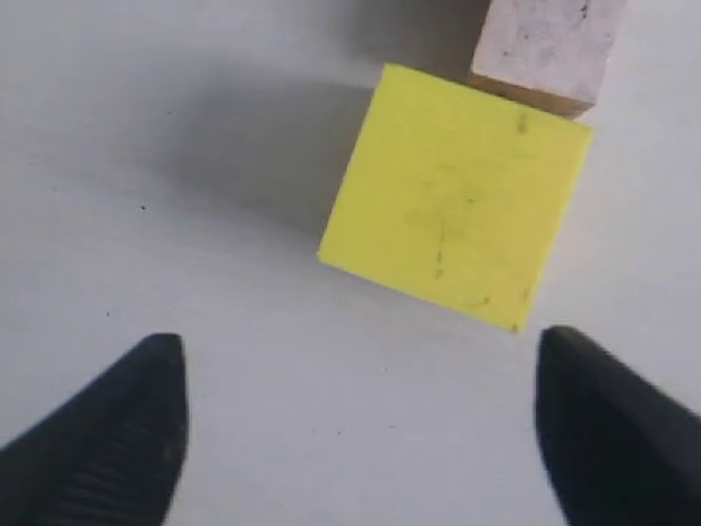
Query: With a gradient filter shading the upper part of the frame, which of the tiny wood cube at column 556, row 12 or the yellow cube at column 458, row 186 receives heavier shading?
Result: The tiny wood cube.
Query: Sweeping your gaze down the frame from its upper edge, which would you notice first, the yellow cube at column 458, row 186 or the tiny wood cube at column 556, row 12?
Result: The tiny wood cube.
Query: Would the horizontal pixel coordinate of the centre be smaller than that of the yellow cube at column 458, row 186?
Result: Yes.
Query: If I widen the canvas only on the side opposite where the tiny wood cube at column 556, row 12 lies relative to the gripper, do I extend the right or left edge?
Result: Left.
